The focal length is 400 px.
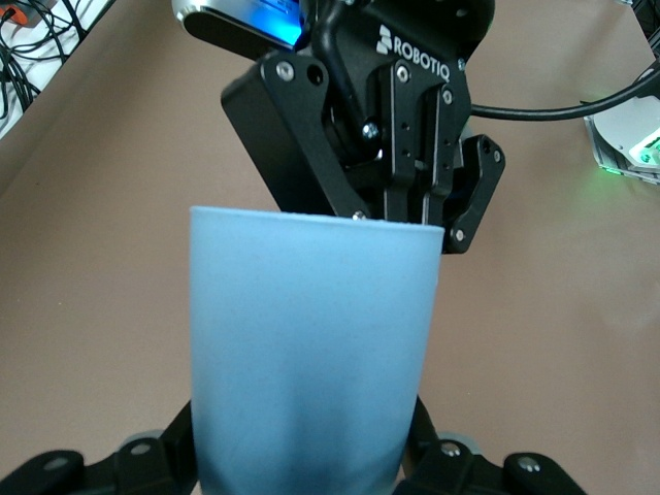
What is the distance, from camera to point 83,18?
24.61 inches

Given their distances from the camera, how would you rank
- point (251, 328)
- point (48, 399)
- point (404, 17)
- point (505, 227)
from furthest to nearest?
point (505, 227) → point (48, 399) → point (404, 17) → point (251, 328)

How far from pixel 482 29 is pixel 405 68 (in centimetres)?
4.9

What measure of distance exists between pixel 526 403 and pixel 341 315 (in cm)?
47.7

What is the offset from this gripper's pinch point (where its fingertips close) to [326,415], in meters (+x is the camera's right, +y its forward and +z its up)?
(0.009, -0.062, 0.020)

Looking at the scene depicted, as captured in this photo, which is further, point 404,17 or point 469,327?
point 469,327

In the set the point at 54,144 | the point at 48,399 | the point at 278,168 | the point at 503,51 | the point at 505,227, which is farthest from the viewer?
the point at 503,51

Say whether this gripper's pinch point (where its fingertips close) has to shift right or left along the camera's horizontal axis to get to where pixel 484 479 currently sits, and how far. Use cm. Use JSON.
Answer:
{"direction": "right", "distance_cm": 4.9}

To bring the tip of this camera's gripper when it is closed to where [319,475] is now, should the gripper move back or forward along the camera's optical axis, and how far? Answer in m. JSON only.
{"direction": "back", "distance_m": 0.059}

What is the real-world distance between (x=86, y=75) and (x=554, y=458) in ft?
2.680

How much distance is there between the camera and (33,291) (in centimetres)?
43.3

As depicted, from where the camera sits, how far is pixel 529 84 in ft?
2.680

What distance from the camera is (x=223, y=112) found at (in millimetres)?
616

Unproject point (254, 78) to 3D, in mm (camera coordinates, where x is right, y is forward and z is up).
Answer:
(-26, 129, 56)

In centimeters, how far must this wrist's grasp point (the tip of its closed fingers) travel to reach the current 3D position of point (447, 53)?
16.6

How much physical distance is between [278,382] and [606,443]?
0.544m

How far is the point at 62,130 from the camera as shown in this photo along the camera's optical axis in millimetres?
545

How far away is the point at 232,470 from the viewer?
0.350 ft

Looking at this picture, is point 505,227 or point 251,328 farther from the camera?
point 505,227

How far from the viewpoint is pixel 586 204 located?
0.677m

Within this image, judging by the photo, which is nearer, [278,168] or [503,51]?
[278,168]

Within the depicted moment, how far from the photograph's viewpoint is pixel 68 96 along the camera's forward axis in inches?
22.63

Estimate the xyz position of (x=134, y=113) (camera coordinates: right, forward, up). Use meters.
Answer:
(-0.292, 0.583, 0.203)

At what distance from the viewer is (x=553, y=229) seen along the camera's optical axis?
0.633 meters

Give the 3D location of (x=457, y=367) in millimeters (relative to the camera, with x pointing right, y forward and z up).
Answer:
(151, 485, -141)

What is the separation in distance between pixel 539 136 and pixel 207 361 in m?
0.802

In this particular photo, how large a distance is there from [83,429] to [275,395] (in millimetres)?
384
